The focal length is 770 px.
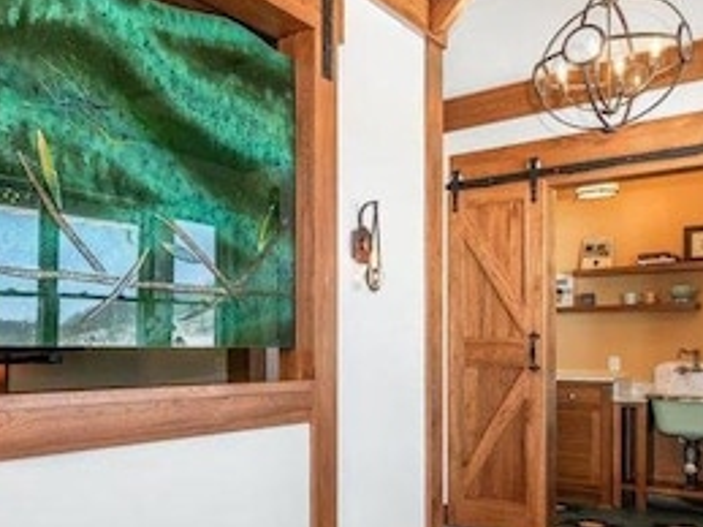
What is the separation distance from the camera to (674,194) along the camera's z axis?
7.31 metres

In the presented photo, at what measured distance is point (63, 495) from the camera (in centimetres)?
195

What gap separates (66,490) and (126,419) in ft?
0.97

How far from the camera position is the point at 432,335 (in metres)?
4.10

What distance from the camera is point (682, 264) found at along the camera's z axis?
6.92m

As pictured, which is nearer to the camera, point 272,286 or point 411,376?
point 272,286

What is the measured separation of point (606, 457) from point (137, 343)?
15.8 ft

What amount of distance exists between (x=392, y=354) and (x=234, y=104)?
1.46m

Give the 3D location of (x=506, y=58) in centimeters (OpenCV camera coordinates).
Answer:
(96, -135, 582)

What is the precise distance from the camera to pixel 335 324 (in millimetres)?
3250

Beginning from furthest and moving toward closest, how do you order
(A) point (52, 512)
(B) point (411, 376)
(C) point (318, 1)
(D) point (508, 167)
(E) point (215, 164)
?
(D) point (508, 167), (B) point (411, 376), (C) point (318, 1), (E) point (215, 164), (A) point (52, 512)

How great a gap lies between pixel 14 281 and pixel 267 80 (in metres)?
1.43

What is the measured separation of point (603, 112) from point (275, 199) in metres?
1.68

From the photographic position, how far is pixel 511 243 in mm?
5487

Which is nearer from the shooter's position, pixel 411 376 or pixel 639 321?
pixel 411 376

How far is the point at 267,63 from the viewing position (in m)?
3.05

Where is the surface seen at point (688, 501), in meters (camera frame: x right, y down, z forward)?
(2.48, 1.85, 6.47)

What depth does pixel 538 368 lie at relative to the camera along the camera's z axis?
5278mm

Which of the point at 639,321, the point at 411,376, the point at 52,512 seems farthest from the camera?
the point at 639,321

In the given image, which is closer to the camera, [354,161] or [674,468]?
[354,161]

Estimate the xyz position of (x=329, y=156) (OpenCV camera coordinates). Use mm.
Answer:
(-114, -427, 3297)

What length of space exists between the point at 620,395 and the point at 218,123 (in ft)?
15.8

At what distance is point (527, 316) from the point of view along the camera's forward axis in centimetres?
534
